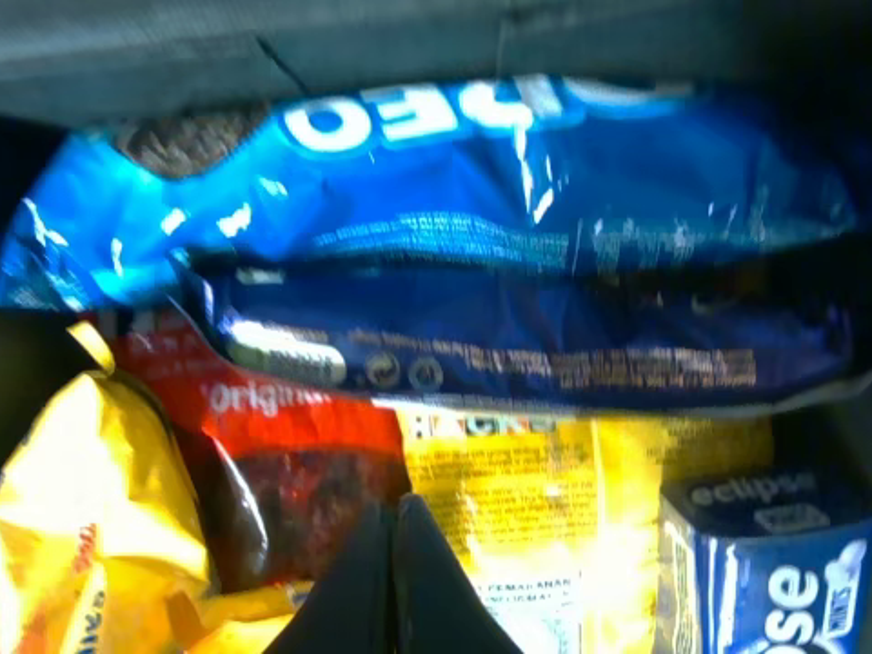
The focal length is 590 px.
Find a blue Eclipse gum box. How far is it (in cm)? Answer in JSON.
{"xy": [747, 556], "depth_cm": 13.2}
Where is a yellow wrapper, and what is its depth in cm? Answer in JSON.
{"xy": [93, 524], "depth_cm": 13.4}
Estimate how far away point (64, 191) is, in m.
0.122
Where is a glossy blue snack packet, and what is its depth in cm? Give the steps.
Position in the image: (536, 173)
Edges: (417, 86), (429, 260)
Span in pixels = sqrt((429 - 417)^2 + (260 - 86)^2) = 174 px
Real span ≈ 3.7 cm
Depth = focal length * real span / span in pixels = 590 * 3.7 / 174 = 12.5 cm
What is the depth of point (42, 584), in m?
0.132
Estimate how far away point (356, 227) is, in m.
0.128
